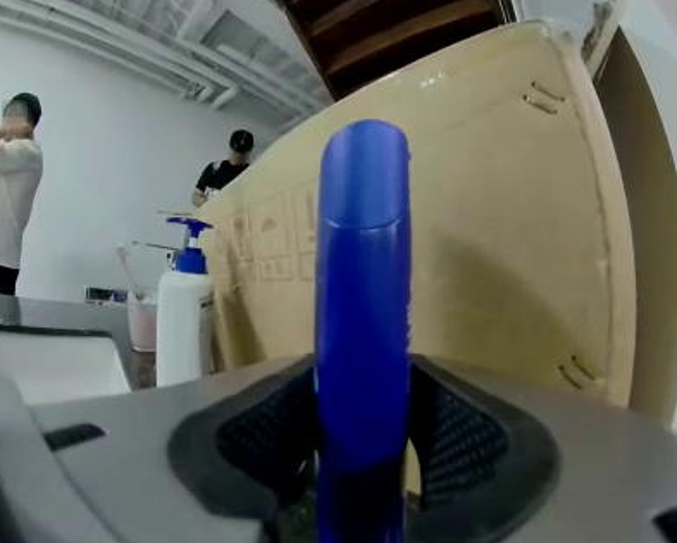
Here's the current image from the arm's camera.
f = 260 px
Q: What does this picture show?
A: A gripper holds a shiny blue object upright in front of a large cardboard sheet, with a pump bottle on the left and two people in the background.
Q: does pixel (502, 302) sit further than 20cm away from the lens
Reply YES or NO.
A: NO
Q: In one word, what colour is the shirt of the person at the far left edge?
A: White
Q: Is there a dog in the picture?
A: No, there isn't.
